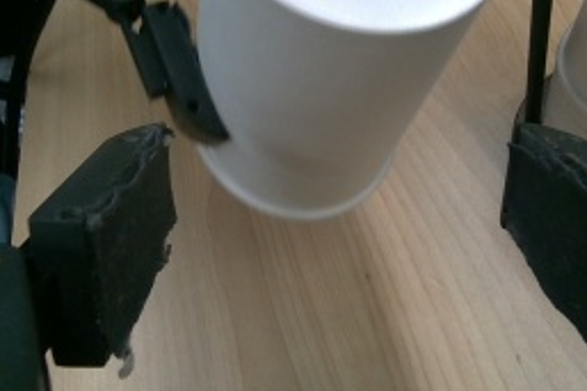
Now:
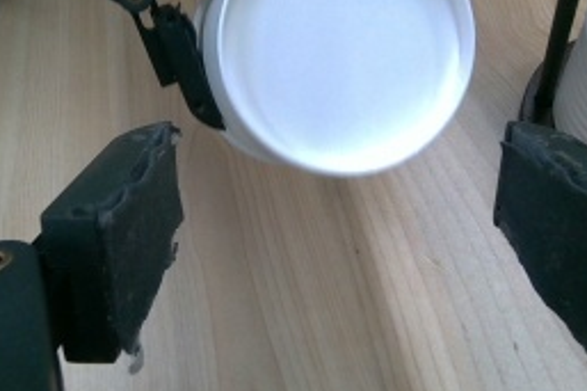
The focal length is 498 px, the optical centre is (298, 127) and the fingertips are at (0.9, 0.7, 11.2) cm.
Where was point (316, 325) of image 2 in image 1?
[333, 347]
